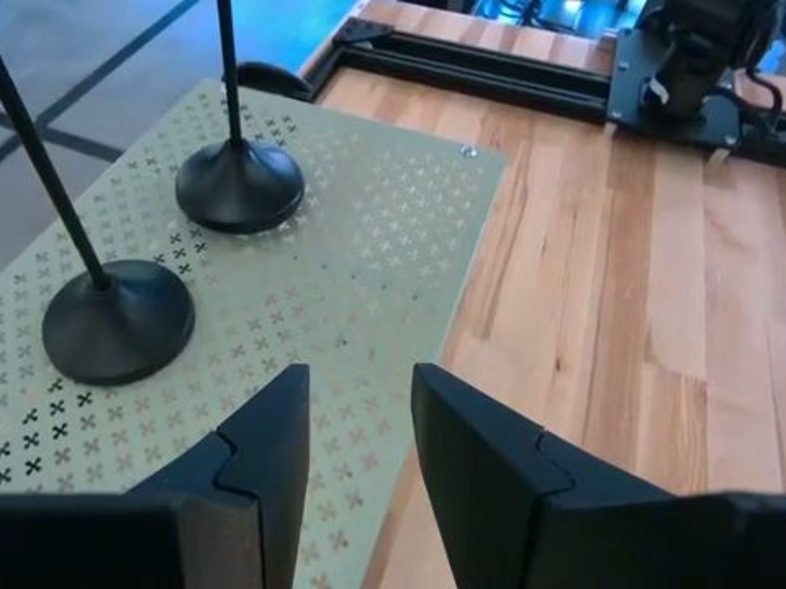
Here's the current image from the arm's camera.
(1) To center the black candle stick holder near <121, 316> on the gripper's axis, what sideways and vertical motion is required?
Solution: left: 3.8 inches and down: 1.2 inches
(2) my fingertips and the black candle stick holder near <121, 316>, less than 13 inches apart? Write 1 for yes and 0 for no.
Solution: 1
